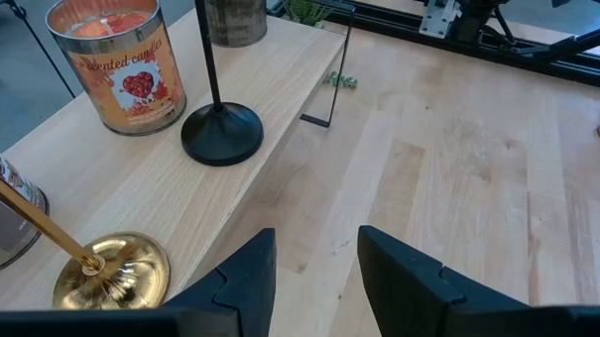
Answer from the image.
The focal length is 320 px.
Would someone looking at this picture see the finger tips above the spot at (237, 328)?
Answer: Yes.
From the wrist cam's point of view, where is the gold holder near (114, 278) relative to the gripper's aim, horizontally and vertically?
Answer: Correction is 0.106 m left and 0.056 m down.
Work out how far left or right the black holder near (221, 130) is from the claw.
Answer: Probably 0.060 m left.
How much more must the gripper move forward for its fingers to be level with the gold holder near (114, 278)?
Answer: About 0.052 m along the axis.
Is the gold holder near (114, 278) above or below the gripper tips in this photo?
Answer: The gold holder near (114, 278) appears below the gripper tips in the photo.
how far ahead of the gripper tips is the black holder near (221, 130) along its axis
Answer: 0.154 m more.
